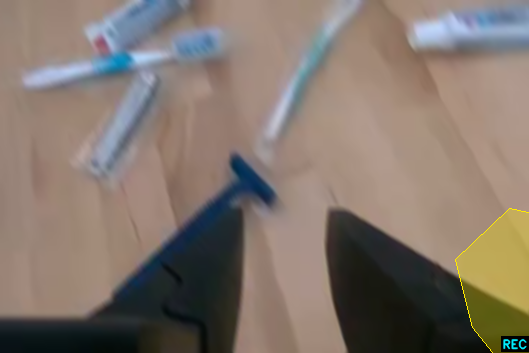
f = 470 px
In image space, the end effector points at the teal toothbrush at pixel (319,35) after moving up.
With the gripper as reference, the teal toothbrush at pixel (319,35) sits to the right.
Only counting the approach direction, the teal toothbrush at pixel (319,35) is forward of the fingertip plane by 24 centimetres.
